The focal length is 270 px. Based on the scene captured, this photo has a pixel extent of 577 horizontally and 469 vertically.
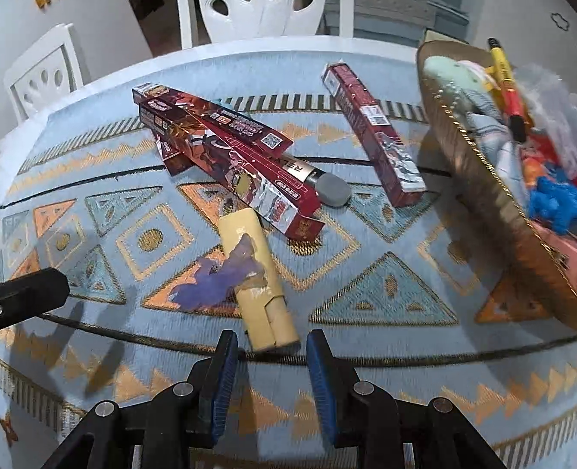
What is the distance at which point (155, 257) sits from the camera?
0.159 m

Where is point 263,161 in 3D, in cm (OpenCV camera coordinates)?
(-1.5, -4.6, 16.3)

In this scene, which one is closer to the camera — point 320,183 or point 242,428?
point 242,428

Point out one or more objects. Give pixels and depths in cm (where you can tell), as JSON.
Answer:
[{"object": "purple paper cut-out", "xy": [210, 281], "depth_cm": 14.8}, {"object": "gold tray", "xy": [478, 171]}, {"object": "blue toy", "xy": [564, 205]}, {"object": "single red box", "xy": [375, 130], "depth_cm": 17.7}, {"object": "yellow marker", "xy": [505, 85]}, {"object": "yellow box", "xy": [257, 305], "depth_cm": 13.2}]

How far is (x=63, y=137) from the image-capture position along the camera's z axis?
26.2 centimetres

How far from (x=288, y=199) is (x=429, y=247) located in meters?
0.093

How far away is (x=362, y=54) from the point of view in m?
0.274

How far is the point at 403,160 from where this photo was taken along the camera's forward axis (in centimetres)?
16.7

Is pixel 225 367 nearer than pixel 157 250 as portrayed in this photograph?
Yes

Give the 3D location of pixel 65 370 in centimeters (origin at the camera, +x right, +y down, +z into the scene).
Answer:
(-15.9, 9.1, 12.1)

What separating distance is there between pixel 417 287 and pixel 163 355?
0.153 m

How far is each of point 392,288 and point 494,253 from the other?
3.60 inches

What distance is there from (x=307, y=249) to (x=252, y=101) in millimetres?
160

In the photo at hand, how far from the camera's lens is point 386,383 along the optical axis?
0.381 feet

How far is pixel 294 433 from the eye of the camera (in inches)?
4.15

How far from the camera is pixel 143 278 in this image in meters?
0.152

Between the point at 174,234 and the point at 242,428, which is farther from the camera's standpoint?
the point at 174,234

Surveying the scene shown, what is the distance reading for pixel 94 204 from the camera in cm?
18.8
